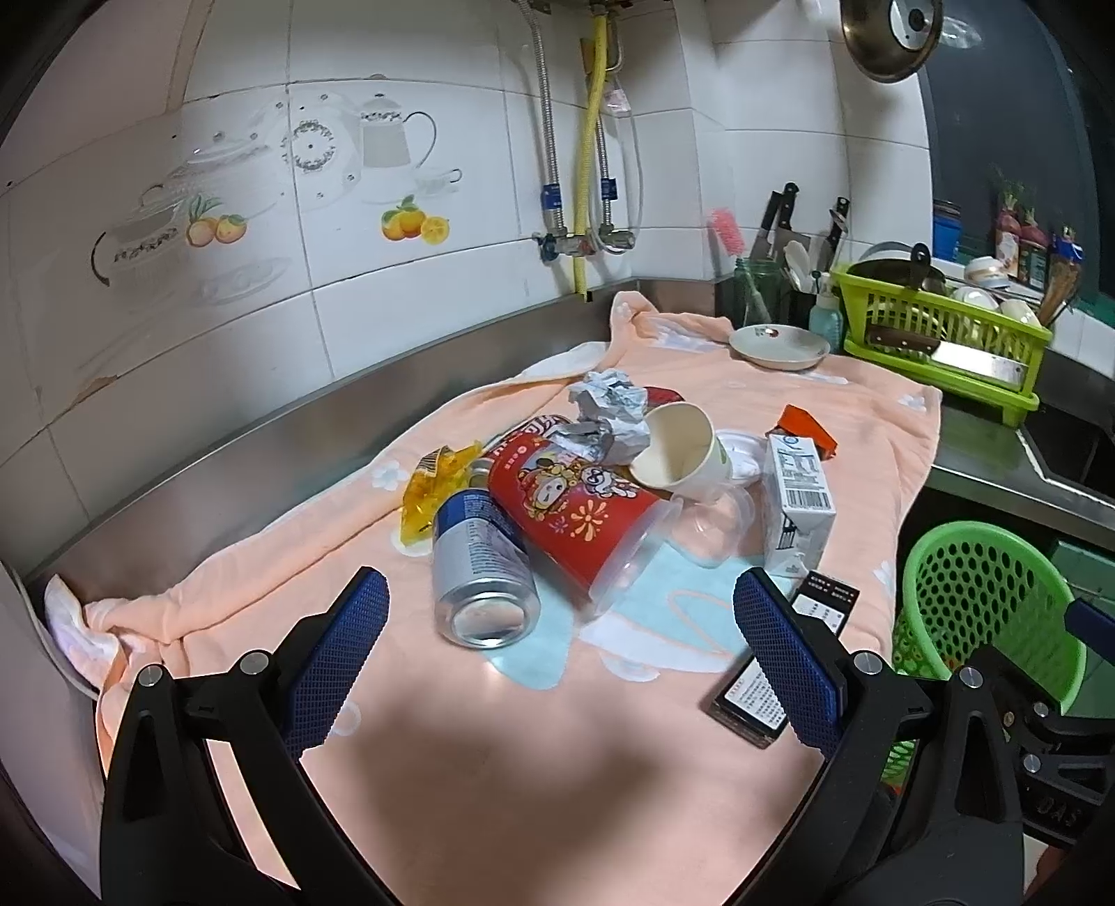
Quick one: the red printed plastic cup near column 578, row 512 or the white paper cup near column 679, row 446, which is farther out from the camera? the white paper cup
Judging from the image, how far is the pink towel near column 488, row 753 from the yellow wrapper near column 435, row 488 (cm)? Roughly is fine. 23 centimetres
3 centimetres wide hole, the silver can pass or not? nope
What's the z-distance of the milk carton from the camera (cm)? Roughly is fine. 26 centimetres
